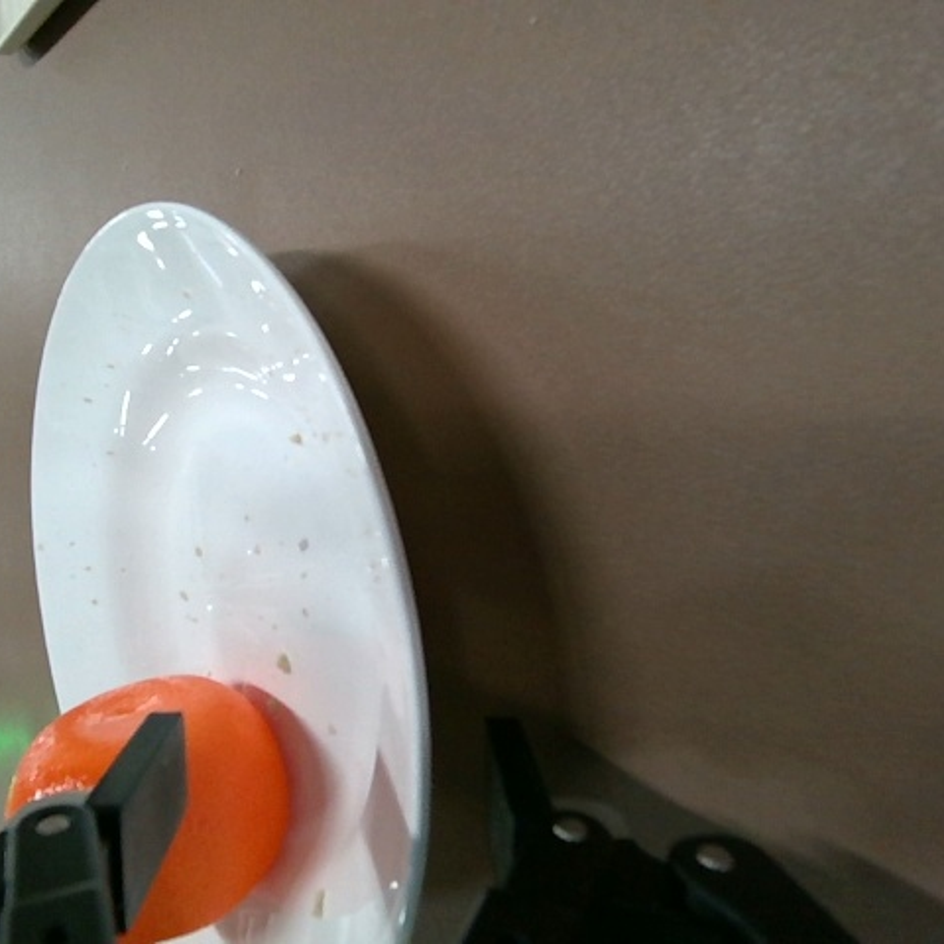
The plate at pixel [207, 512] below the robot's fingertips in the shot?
no
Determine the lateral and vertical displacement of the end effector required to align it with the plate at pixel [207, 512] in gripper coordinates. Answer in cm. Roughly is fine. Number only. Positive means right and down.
(-5, -4)
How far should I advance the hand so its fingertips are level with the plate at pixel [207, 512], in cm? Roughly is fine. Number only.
8
